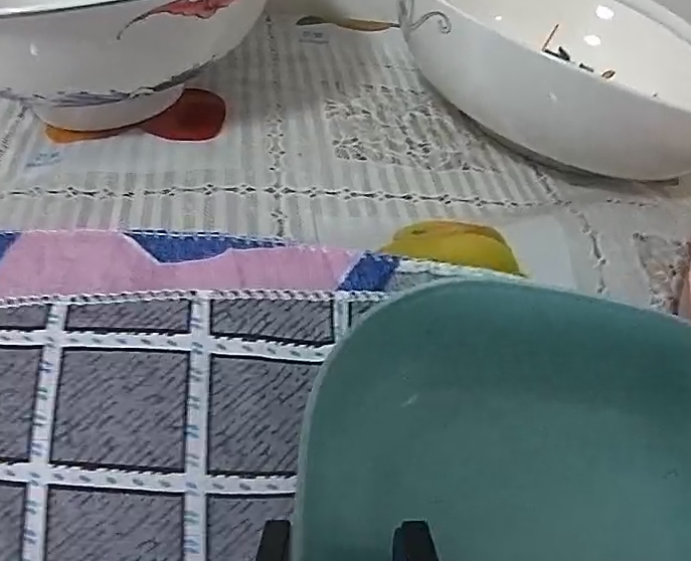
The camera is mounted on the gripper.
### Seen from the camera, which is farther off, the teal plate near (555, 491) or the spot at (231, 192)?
The spot at (231, 192).

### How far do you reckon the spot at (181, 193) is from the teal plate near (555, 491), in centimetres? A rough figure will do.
Around 17 cm.

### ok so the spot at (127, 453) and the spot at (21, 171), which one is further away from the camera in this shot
The spot at (21, 171).

